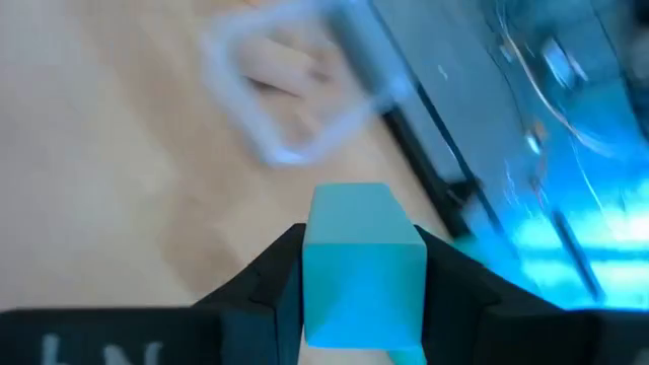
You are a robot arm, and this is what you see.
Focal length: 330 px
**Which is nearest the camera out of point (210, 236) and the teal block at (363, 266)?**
The teal block at (363, 266).

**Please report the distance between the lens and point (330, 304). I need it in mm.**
82mm.

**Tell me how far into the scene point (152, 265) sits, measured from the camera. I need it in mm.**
250mm.

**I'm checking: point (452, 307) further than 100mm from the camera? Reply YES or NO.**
NO.

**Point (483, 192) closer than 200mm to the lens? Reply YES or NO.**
NO.

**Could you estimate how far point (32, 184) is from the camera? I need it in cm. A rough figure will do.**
22cm.

